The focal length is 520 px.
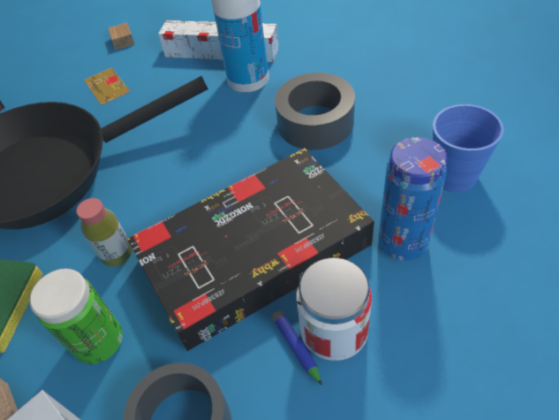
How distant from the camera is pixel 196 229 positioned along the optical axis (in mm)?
625

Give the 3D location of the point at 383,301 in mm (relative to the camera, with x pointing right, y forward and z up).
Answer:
(119, 599, -105)

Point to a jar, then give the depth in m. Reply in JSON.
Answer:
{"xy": [334, 308], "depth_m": 0.490}

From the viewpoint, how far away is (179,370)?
1.695 ft

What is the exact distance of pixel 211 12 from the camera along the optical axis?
1.013m

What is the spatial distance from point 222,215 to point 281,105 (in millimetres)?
208

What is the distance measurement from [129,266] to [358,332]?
0.309m

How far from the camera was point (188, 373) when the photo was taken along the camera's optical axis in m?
0.513

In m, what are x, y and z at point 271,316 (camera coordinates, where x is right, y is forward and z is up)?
(-0.009, 0.598, -0.123)

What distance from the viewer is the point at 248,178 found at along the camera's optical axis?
2.197 ft

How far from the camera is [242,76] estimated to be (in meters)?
0.832

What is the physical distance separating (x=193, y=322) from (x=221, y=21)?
0.448 metres

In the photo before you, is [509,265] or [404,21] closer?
[509,265]

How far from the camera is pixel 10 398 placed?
55.1 cm

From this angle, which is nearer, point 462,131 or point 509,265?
point 509,265

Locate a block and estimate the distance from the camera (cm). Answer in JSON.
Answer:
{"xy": [121, 36], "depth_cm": 95.0}

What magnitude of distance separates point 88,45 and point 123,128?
1.046 feet

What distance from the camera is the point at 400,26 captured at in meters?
0.927

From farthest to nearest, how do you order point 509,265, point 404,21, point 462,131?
point 404,21
point 462,131
point 509,265
